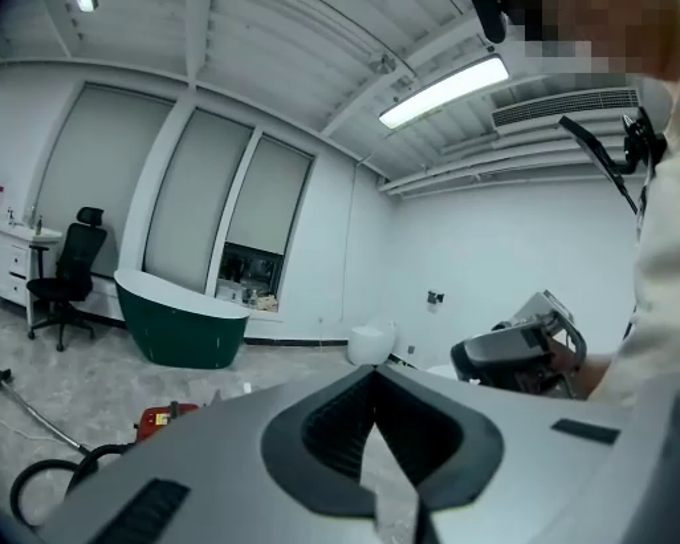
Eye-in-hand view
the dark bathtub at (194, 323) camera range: 1.44 metres
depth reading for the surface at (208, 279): 2.07 metres
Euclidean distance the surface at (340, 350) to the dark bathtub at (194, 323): 1.86 metres
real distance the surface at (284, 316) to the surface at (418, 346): 1.73 metres
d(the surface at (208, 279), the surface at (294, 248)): 1.05 metres
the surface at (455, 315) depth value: 2.01 metres
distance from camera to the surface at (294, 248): 2.49 metres
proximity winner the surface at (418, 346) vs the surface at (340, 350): The surface at (418, 346)
